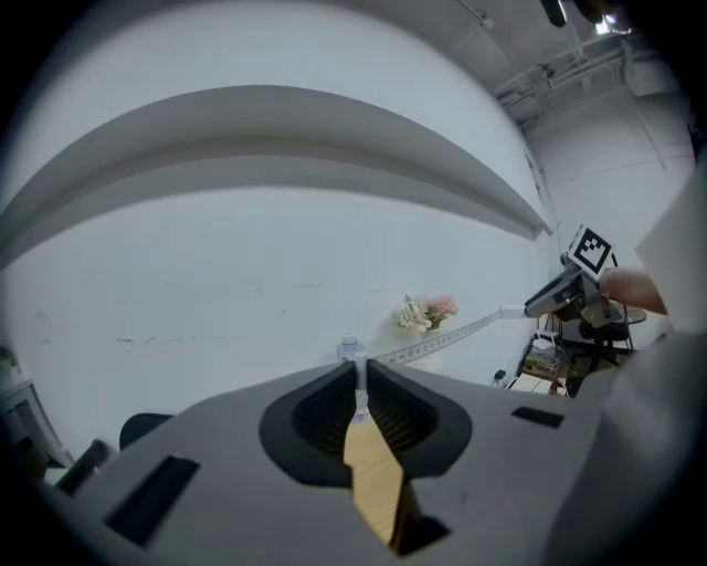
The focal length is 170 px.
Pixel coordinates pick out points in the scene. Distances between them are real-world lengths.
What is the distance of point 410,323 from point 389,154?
52.4cm

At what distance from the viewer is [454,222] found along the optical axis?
0.61 m

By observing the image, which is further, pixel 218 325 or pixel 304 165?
pixel 304 165

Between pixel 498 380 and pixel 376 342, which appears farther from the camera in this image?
pixel 498 380

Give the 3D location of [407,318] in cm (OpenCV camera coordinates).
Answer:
(11.9, 8.9, 37.4)

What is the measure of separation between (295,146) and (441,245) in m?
0.57

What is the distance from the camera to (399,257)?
19.27 inches

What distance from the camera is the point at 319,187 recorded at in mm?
398

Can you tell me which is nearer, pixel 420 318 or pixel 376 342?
pixel 420 318

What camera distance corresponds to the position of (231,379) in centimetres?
30.5

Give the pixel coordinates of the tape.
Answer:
(443, 341)

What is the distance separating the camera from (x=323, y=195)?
1.318 feet

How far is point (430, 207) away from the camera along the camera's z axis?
552 millimetres

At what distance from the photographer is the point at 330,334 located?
15.87 inches

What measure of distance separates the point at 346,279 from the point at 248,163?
0.40 metres

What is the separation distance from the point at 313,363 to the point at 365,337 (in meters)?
0.15

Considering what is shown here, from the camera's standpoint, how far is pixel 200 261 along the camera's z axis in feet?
0.95

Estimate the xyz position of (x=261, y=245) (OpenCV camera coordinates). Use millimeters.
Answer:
(-215, -80, 345)
